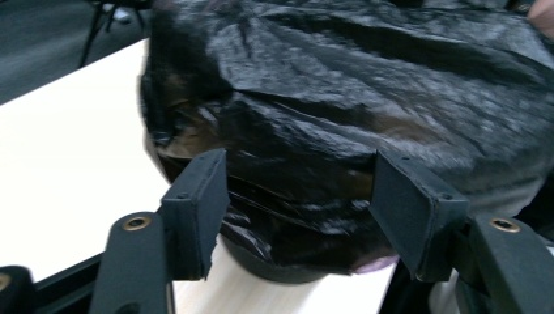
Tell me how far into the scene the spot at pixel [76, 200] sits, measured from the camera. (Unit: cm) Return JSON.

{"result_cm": 35.8}

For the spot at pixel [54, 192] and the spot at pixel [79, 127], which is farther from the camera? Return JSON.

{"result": "spot at pixel [79, 127]"}

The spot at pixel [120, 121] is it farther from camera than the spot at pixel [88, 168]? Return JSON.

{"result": true}

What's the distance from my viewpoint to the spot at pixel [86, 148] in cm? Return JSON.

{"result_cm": 40.8}

